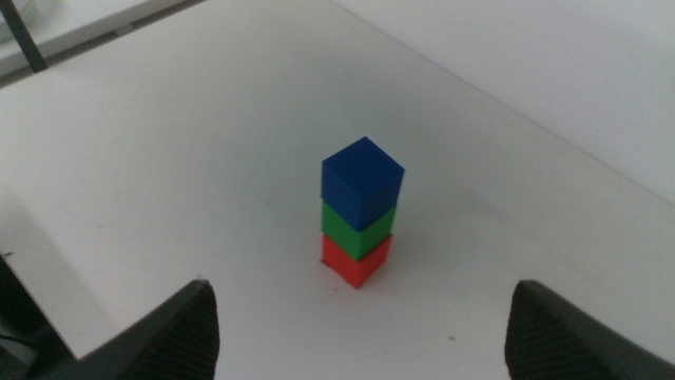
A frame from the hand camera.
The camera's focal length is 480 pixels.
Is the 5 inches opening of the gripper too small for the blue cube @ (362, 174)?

No

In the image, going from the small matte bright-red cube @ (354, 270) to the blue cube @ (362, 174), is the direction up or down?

up

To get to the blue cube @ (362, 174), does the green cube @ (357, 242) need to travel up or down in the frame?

up

